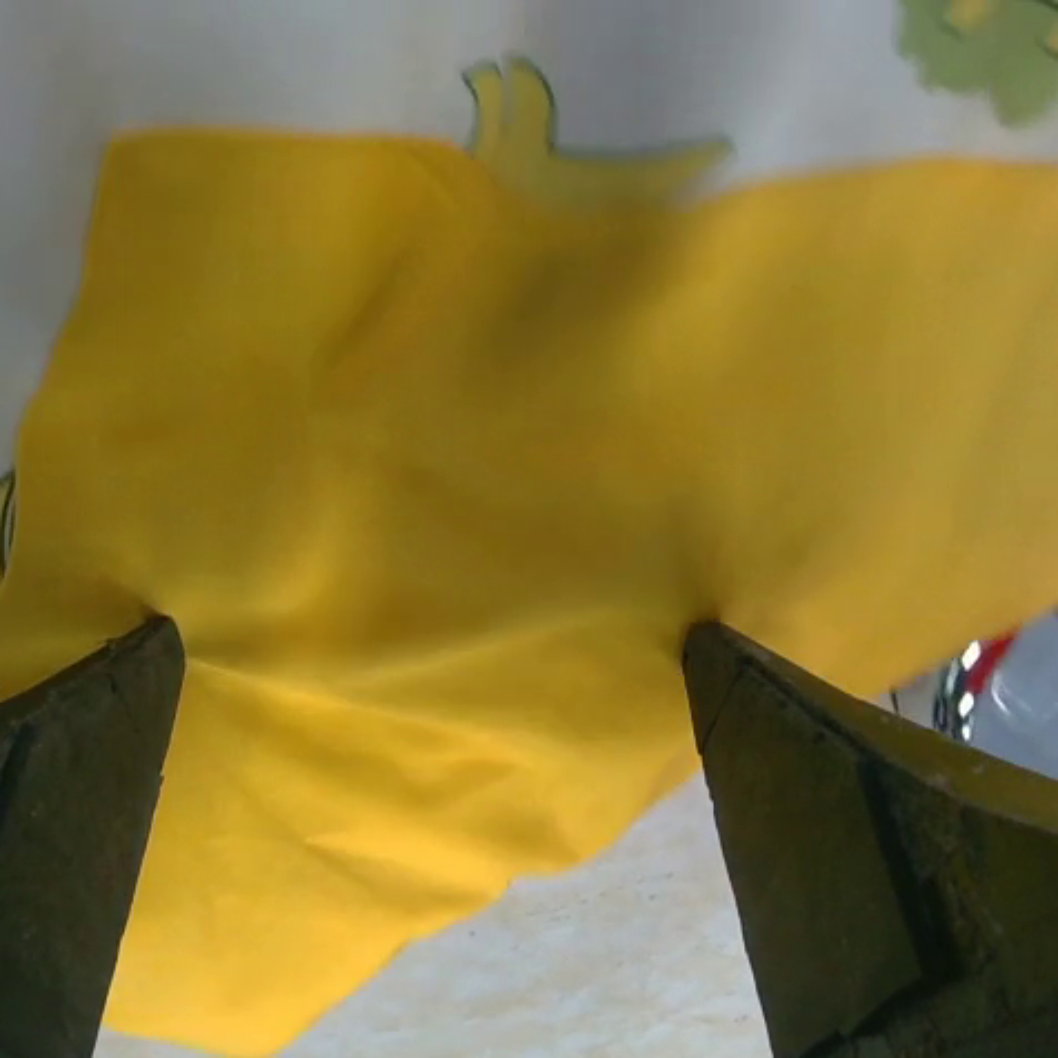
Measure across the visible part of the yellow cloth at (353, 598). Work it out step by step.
Actual size ≈ 18.2 cm
Edge pixels: (2, 586), (1006, 623)
Apparent size = √((1006 − 2)² + (623 − 586)²) = 1005 px
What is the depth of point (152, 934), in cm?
16.8
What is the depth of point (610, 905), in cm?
27.8
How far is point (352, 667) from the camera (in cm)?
14.4
